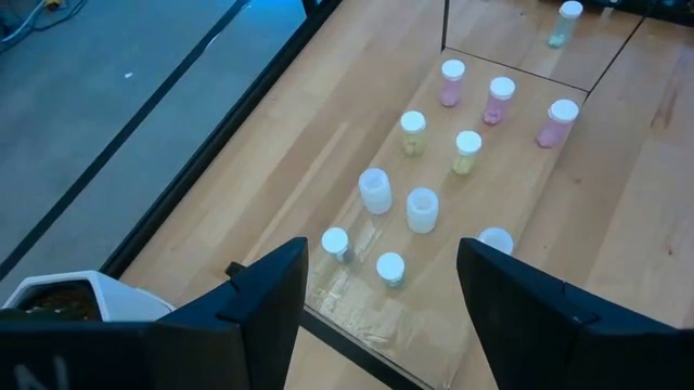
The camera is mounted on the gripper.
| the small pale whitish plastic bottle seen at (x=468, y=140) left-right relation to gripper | Right |
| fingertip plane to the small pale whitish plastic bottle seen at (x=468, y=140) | 0.276 m |
